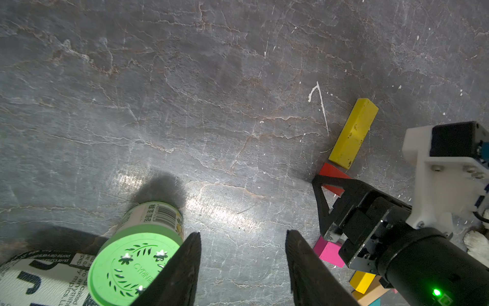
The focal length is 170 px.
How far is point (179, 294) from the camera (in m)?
0.068
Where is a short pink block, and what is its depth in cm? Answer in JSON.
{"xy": [326, 249], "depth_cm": 25.1}
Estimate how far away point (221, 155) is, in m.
0.189
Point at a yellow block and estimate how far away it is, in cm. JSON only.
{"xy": [362, 116], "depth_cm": 22.6}
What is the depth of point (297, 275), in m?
0.080
